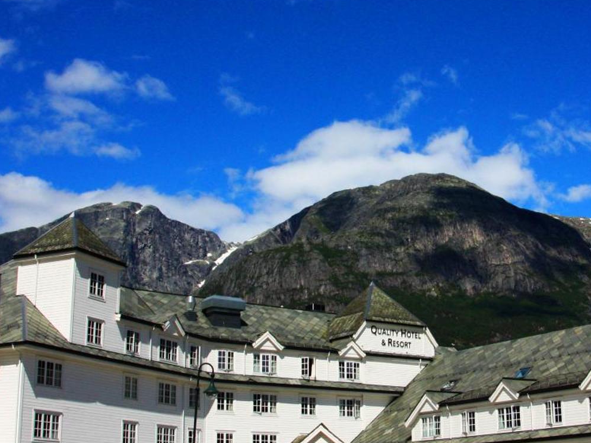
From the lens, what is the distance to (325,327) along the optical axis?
7166cm

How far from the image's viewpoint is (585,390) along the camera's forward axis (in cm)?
5026

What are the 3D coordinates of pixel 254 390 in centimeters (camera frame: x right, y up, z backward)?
(-262, -1096, -6337)

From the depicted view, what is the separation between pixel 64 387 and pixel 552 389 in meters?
26.0

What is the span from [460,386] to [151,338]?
774 inches

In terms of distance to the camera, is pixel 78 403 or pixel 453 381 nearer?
pixel 78 403

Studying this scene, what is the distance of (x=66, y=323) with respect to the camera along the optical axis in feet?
175

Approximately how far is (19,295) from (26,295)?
14.5 inches

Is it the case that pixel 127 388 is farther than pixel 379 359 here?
No

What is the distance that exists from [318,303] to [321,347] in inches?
460

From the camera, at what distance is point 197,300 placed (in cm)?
7192

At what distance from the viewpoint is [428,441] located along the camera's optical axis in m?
59.1

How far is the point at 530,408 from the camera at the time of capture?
176ft

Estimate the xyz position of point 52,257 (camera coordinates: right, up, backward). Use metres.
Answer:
(-13.35, -2.00, -55.02)

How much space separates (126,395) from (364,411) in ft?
60.6

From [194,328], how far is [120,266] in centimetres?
787

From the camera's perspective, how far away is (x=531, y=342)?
61492 mm

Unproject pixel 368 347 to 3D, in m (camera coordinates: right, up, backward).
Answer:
(5.19, -8.99, -68.71)

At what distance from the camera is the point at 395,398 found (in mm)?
68460

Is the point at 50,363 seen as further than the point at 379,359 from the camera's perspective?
No

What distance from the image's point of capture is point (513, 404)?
54.7m
